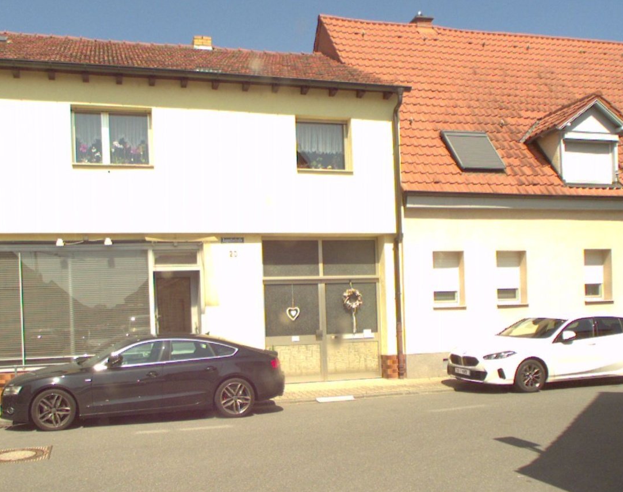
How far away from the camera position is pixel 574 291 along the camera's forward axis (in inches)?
587

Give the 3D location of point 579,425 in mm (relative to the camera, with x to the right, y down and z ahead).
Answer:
(3407, 2315, 7524)

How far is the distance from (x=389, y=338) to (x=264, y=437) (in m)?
6.73

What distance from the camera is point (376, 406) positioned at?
958cm

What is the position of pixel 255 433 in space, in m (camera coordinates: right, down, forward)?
(-0.73, 2.42, 7.04)

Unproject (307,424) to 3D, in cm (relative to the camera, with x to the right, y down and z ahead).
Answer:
(-6, 252, 782)

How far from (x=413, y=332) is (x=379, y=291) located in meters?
1.21

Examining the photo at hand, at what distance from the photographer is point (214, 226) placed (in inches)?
465

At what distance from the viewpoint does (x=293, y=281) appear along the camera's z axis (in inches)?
499

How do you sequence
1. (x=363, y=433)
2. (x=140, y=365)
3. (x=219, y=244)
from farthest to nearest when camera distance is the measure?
(x=219, y=244) > (x=140, y=365) > (x=363, y=433)

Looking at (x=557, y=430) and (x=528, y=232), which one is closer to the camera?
(x=557, y=430)

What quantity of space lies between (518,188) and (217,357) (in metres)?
9.02

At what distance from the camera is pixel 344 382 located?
12488mm

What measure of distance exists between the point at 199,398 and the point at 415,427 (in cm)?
328

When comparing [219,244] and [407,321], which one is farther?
[407,321]

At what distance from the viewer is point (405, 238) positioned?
44.1 ft

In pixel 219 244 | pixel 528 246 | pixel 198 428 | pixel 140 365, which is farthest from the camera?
pixel 528 246

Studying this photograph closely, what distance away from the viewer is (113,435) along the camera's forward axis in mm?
6937

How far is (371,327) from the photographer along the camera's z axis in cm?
1332

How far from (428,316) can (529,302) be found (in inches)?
107

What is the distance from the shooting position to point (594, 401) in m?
9.43

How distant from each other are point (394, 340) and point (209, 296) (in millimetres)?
4456

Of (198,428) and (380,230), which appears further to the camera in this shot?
(380,230)
